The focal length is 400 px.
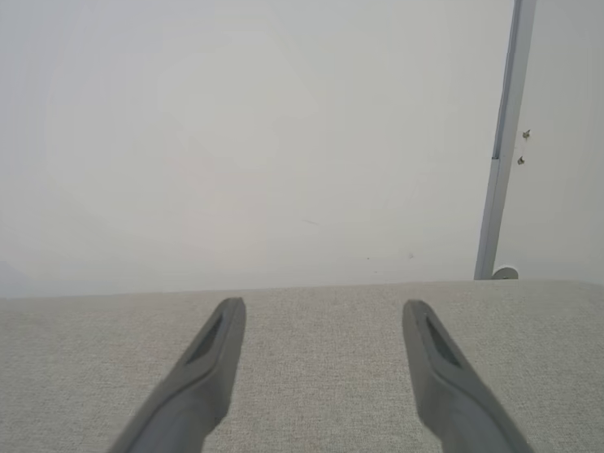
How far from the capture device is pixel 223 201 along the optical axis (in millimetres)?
568

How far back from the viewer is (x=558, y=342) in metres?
0.33

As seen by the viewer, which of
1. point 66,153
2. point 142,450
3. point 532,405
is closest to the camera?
point 142,450

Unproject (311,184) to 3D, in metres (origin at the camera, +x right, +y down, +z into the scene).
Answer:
(0.013, -0.057, 0.554)

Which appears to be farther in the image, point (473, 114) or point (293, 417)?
point (473, 114)

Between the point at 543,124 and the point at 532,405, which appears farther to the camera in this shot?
the point at 543,124

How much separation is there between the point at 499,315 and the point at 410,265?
234 mm

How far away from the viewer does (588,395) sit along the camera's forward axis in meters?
0.27

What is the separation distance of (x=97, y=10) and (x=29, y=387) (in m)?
0.41

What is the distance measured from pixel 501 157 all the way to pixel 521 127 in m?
0.05

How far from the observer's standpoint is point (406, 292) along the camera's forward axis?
0.42m

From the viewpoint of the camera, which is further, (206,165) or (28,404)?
(206,165)

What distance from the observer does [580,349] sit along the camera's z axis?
0.32 meters

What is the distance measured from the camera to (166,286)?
0.62 m

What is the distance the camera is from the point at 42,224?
58.8 cm

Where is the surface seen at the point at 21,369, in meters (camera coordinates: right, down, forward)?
(-0.232, 0.118, 0.330)

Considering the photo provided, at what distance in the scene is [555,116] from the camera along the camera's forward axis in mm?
557

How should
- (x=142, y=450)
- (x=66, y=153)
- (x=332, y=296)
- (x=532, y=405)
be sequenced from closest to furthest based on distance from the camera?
1. (x=142, y=450)
2. (x=532, y=405)
3. (x=332, y=296)
4. (x=66, y=153)

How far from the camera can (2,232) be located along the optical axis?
1.950 ft

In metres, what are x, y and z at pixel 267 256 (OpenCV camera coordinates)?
(-0.052, 0.045, 0.599)

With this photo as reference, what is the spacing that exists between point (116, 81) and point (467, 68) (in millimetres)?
434

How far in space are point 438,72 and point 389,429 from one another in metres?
0.42

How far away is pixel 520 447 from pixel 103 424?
0.951 ft
